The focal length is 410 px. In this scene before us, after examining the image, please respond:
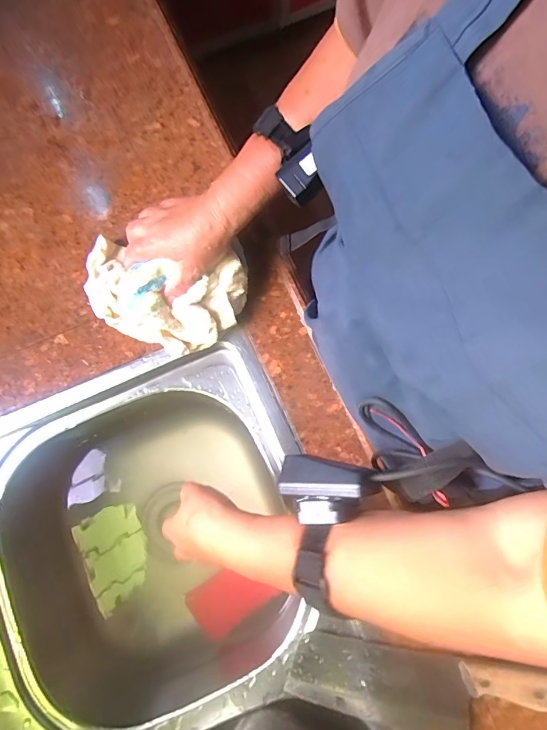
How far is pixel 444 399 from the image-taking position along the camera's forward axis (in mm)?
186

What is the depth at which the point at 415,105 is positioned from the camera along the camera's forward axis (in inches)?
7.23

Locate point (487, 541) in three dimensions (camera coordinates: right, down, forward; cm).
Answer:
(11.8, 9.8, 22.5)

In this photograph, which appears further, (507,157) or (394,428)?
(394,428)

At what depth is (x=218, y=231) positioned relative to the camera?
0.394 meters

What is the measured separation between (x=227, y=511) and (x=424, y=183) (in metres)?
0.277

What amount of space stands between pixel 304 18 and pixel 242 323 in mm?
1403

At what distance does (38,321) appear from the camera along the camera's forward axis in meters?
0.475

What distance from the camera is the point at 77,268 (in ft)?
1.610

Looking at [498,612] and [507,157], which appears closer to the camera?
[507,157]

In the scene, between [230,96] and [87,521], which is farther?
[230,96]

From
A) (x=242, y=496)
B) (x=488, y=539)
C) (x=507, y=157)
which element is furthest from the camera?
(x=242, y=496)

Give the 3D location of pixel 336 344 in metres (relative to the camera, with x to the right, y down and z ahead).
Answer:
(0.049, -0.016, 0.317)

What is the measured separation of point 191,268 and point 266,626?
43.0 cm

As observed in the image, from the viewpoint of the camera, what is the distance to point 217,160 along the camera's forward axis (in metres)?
0.526

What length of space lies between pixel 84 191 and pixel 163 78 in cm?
19.3

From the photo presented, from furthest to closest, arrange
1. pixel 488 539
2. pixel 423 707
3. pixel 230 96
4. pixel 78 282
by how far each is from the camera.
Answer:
1. pixel 230 96
2. pixel 78 282
3. pixel 423 707
4. pixel 488 539

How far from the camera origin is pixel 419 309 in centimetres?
19.4

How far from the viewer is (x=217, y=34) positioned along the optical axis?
1196 mm

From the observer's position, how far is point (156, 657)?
53.7cm

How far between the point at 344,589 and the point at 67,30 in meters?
0.736

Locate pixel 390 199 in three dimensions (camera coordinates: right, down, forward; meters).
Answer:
(0.058, -0.082, 0.202)

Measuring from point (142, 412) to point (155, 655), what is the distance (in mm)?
325
